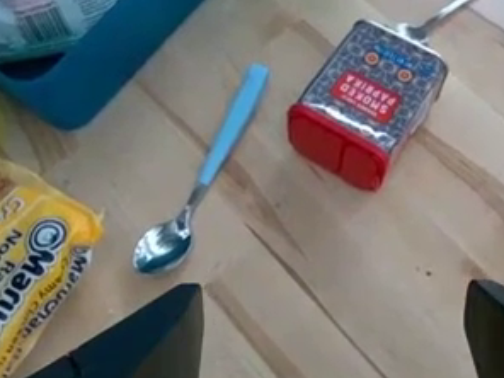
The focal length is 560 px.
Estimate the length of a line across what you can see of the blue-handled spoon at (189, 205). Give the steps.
Real size ≈ 14.3 cm
Opposite edges: (147, 273), (265, 87)
Apparent size = sqrt((265 - 147)^2 + (273 - 87)^2) = 220 px
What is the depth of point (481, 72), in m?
0.379
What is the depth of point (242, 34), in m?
0.396
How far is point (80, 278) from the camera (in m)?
0.331
